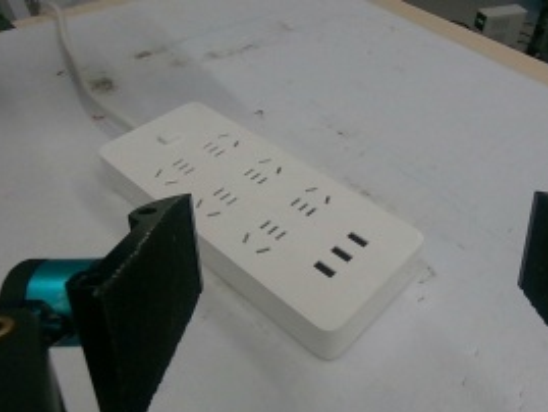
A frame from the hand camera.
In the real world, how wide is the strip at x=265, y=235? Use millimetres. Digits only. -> 89
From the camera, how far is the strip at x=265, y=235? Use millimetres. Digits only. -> 249
